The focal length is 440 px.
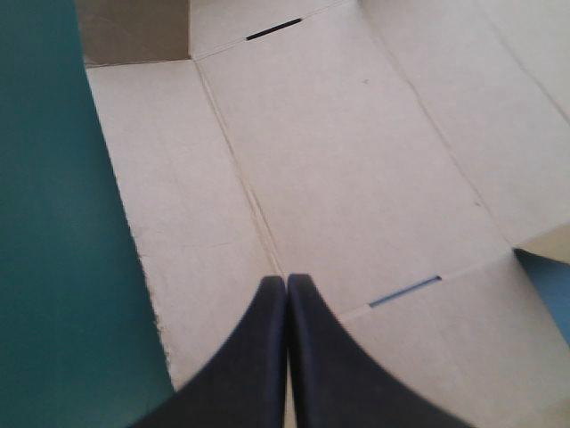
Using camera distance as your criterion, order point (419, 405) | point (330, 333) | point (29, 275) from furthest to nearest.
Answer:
point (29, 275)
point (330, 333)
point (419, 405)

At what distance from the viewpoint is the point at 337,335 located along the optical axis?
0.279ft

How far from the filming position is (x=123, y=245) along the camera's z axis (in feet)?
1.166

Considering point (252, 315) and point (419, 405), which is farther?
point (252, 315)

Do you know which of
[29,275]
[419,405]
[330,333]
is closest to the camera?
[419,405]

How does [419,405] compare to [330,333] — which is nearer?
[419,405]

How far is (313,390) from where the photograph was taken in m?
0.068

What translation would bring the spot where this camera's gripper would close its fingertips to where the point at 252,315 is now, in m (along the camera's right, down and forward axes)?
(-0.008, -0.005, -0.026)

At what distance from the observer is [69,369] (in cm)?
32.7

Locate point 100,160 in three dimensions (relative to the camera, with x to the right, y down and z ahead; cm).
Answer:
(-15.6, -2.7, 38.2)

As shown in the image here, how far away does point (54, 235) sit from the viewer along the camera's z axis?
14.22 inches

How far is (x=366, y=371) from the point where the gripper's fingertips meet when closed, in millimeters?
49

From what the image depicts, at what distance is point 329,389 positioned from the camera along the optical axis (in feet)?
0.221

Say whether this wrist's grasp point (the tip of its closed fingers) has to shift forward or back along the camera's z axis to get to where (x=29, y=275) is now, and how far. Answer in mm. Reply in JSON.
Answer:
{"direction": "forward", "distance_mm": 232}

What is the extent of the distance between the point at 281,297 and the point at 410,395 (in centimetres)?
4.1

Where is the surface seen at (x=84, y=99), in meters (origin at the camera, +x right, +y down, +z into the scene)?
(-0.180, -0.084, 0.404)

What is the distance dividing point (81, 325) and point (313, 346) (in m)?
0.309

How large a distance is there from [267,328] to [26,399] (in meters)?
0.319

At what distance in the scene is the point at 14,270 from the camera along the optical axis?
0.354 metres

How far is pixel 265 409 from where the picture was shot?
6.2 centimetres

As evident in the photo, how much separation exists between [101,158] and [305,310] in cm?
33.5

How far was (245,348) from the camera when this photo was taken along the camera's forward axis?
0.267 feet

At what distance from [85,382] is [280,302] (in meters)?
0.288

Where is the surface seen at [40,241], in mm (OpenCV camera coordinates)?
(-195, 40, 360)

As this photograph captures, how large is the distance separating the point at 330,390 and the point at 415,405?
1.2 centimetres
